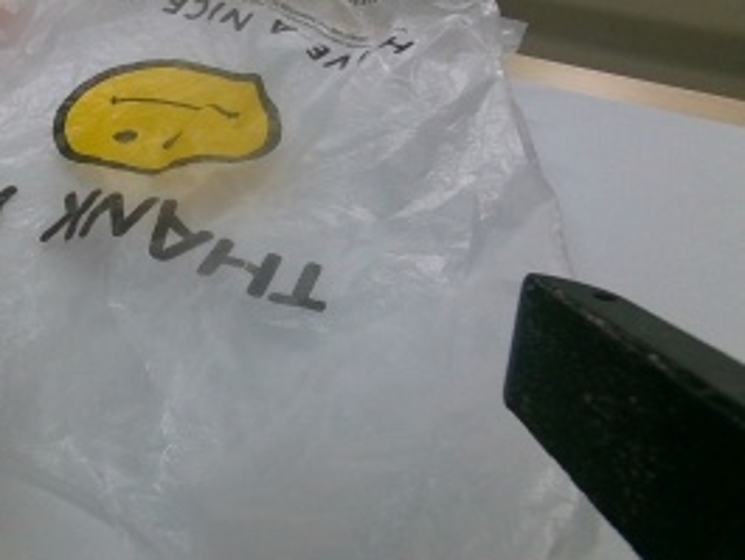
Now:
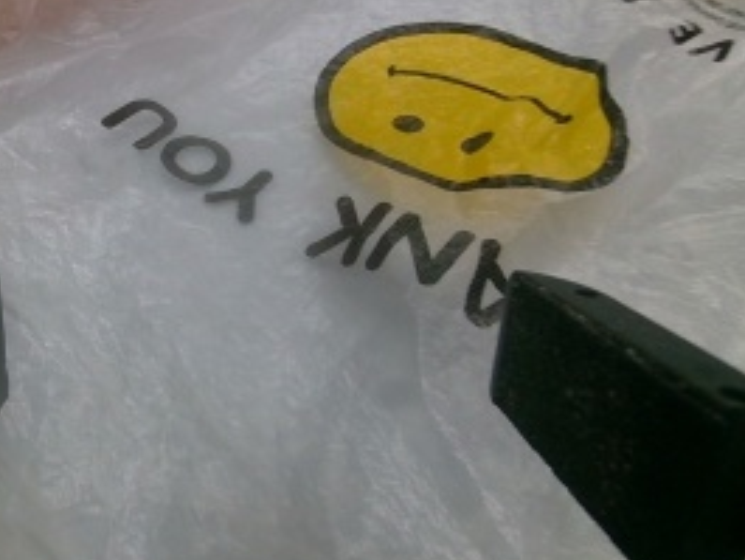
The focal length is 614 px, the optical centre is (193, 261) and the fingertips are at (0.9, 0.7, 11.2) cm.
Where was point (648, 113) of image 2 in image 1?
[296, 106]
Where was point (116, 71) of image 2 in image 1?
out of view
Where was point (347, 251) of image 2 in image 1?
[67, 230]
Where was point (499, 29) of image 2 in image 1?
[190, 61]
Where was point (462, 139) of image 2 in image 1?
[164, 140]
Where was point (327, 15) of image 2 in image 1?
[61, 65]
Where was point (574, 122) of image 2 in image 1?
[242, 116]
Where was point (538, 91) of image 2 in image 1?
[217, 100]
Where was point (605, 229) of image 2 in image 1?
[266, 185]
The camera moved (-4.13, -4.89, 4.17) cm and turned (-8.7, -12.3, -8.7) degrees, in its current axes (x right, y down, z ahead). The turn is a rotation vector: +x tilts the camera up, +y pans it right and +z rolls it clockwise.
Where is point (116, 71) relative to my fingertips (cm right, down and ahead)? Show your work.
In image 1: out of view, so can't triangulate
Depth ≈ 27.3 cm
Right of the camera = (x − centre x) × depth ÷ focal length = (116 − 193) × 27.3 ÷ 614 = -3.4 cm
Down from the camera = (y − centre y) × depth ÷ focal length = (71 − 261) × 27.3 ÷ 614 = -8.4 cm
From the fingertips = (right, down, depth) − fingertips = (-3.4, -8.4, 27.3) − (0.9, 0.7, 11.2) = (-4.3, -9.1, 16.1) cm
If I closed now, would that point be between the fingertips? no
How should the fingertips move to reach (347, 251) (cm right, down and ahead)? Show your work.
In image 1: (67, 230)
Lens distortion: small
Corrected for the turn = (67, 230) rotated by (8.7, 12.3, 8.7) degrees = (212, 128)
Parallax in x = 212 − 347 = -135 px
Pixels from centre = 212 − 193 = 19 px
Depth = (focal length × move right − pixels from centre × move ahead) ÷ parallax = (614 × (-4.13) − 19 × 4.17) ÷ (-135) = (-2535.82 − 79.23) ÷ (-135) = -2615.05 ÷ (-135) = 19.4 cm
Right of the camera = (x − centre x) × depth ÷ focal length = (347 − 193) × 19.4 ÷ 614 = 4.9 cm
Down from the camera = (y − centre y) × depth ÷ focal length = (251 − 261) × 19.4 ÷ 614 = -0.3 cm
From the fingertips = (right, down, depth) − fingertips = (4.9, -0.3, 19.4) − (0.9, 0.7, 11.2) = (4.0, -1.0, 8.2) cm
If I closed now, would that point be between the fingertips? no
